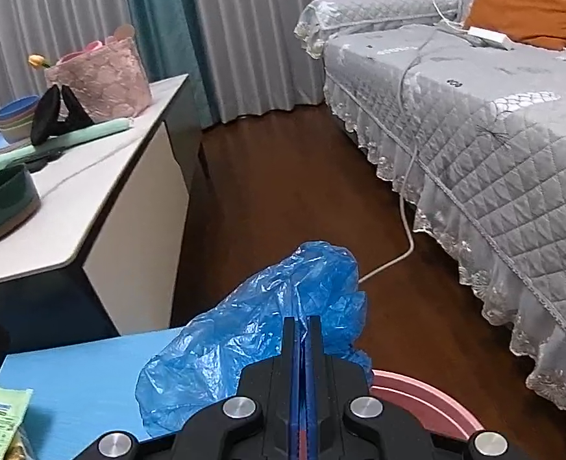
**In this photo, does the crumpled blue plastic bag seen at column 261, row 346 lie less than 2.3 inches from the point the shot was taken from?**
no

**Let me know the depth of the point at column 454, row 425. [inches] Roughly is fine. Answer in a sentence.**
The estimated depth of the point at column 454, row 425 from the camera is 11 inches.

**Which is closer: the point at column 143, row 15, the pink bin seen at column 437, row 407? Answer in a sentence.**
Between the point at column 143, row 15 and the pink bin seen at column 437, row 407, the one more in the foreground is the pink bin seen at column 437, row 407.

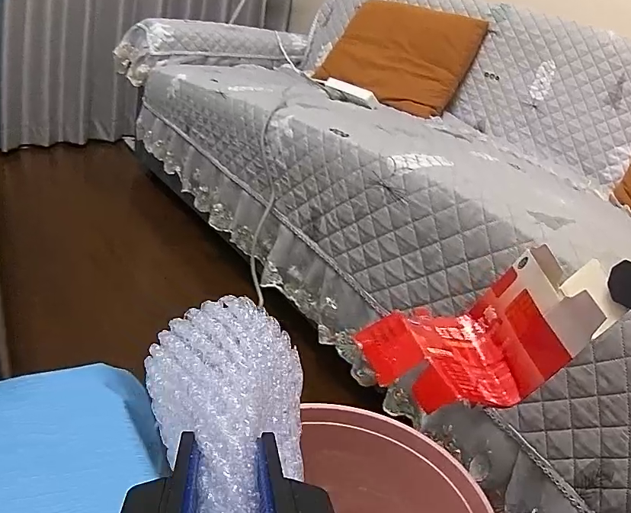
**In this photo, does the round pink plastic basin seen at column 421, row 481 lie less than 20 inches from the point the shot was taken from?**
yes

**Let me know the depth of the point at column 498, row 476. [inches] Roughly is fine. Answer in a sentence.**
The estimated depth of the point at column 498, row 476 from the camera is 21 inches.

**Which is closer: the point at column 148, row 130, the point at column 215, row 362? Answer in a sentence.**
Between the point at column 148, row 130 and the point at column 215, row 362, the one more in the foreground is the point at column 215, row 362.

